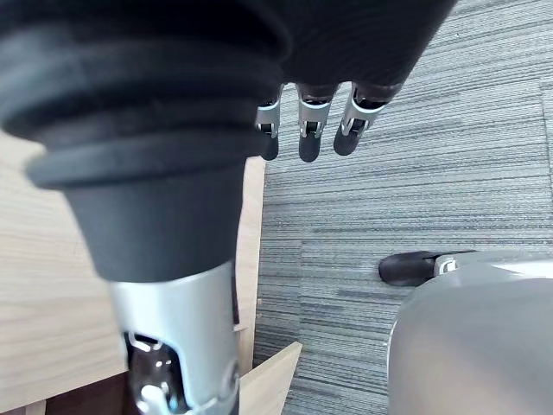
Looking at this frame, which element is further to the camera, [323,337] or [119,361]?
[323,337]

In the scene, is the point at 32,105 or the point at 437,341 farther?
the point at 437,341

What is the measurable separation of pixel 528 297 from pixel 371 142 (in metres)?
0.524

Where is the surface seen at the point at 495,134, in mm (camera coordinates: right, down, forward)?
(447, -165, 501)

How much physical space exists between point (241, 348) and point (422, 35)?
66.0cm

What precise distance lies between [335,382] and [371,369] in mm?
82

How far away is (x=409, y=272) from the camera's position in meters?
0.508

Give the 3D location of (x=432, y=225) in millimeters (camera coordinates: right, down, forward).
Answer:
(333, 15, 523)

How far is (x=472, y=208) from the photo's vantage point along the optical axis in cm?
49.8

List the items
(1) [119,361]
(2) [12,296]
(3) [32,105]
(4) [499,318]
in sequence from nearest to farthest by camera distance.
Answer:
(3) [32,105], (4) [499,318], (2) [12,296], (1) [119,361]

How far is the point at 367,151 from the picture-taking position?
607 millimetres

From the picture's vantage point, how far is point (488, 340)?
5.63 inches

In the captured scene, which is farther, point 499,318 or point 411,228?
point 411,228

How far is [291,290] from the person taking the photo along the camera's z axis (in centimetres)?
62.8

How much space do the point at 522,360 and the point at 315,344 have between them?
502 millimetres

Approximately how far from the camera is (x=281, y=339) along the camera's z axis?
618 mm

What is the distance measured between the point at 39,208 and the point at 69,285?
0.087 meters

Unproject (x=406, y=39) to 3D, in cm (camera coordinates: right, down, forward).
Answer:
(3.4, -4.4, 6.3)

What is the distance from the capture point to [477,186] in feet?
1.644

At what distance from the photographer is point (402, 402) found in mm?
169

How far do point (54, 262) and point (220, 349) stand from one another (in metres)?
0.292

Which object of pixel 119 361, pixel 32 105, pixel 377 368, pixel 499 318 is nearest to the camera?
pixel 32 105

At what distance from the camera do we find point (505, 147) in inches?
19.30
